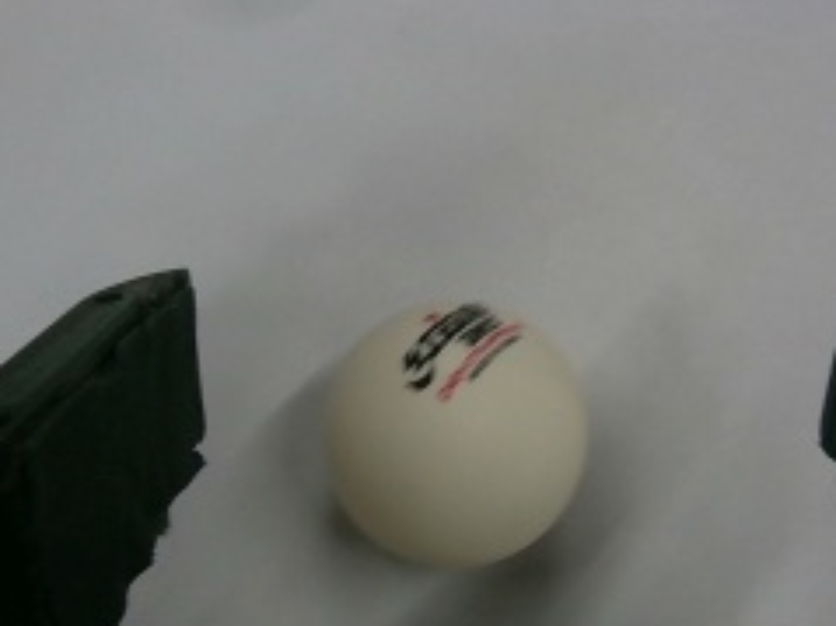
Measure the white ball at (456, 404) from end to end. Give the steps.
Actual size: about 3.7 cm
Opposite edges: (456, 306), (456, 564)
Apparent size = 564 - 306 = 258 px
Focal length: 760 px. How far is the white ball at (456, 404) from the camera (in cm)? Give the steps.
Distance from the camera = focal length * actual size / apparent size = 760 * 3.7 / 258 = 10.9 cm
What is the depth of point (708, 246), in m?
0.162
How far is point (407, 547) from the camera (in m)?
0.109
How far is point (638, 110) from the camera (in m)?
0.177
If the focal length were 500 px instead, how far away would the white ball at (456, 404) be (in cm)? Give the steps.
Distance from the camera = focal length * actual size / apparent size = 500 * 3.7 / 258 = 7.2 cm
